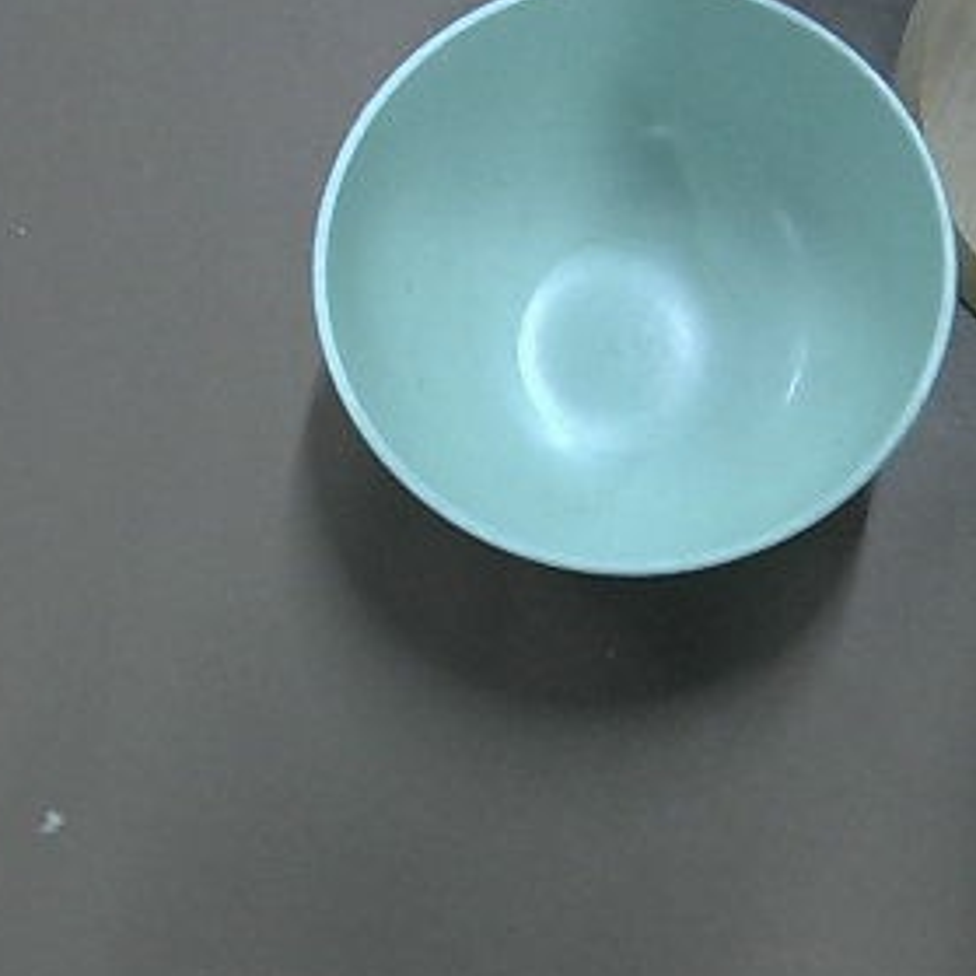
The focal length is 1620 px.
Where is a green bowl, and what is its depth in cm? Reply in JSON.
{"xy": [638, 274], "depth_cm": 38.5}
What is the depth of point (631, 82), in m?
0.367
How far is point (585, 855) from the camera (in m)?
0.367
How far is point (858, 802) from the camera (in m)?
0.367
